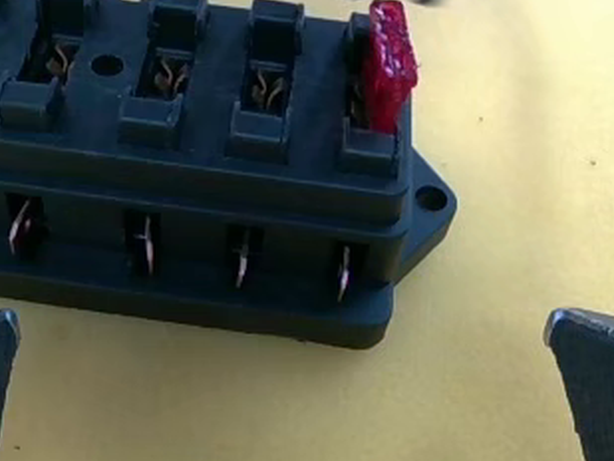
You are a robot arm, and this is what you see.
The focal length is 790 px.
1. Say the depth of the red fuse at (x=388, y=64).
Roughly 0.113 m.
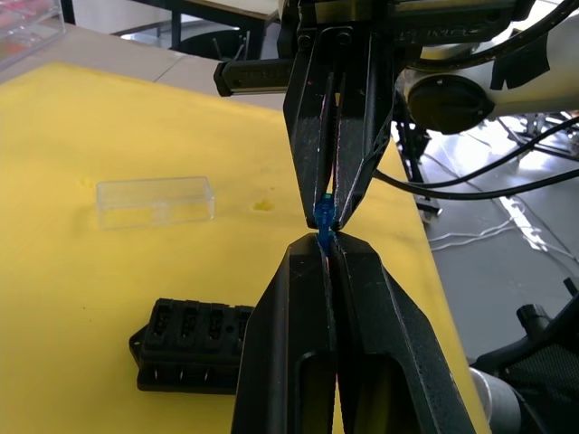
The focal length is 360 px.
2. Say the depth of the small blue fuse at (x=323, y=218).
Roughly 0.089 m.
